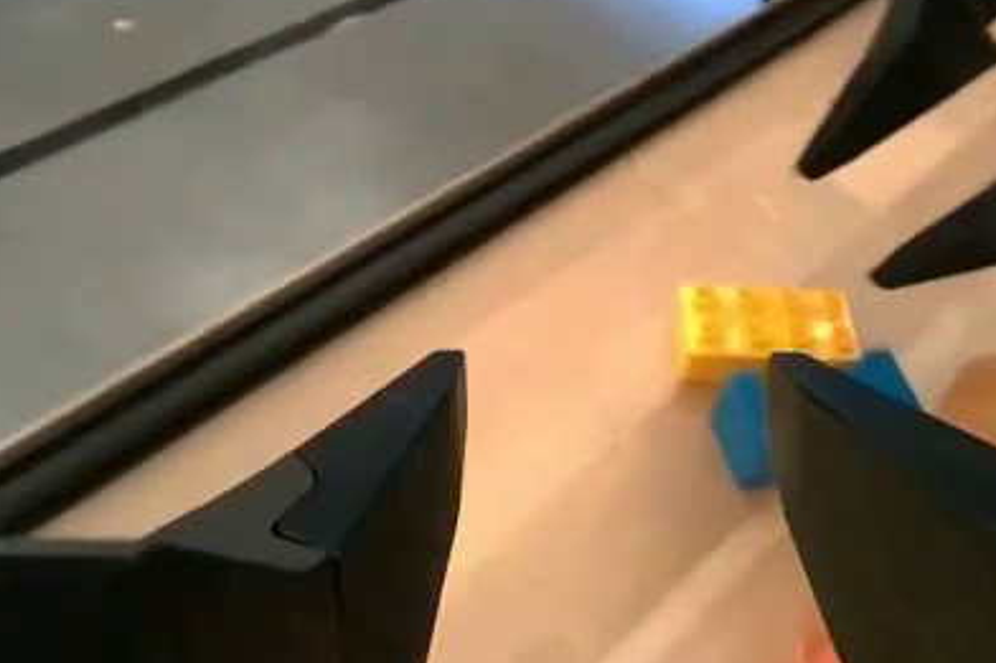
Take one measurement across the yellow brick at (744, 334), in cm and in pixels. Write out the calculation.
Actual span ≈ 6.5 cm
Endpoints: (679, 334), (854, 334)
Span in the image = 854 − 679 = 175 px
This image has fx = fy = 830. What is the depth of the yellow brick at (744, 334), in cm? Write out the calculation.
Distance = focal length × actual span / span in the image = 830 × 6.5 / 175 = 30.8 cm
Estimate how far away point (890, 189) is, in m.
0.384
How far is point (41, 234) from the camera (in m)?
1.441
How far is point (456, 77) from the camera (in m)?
1.774
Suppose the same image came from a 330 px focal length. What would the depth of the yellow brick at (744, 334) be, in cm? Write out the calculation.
Distance = focal length × actual span / span in the image = 330 × 6.5 / 175 = 12.3 cm
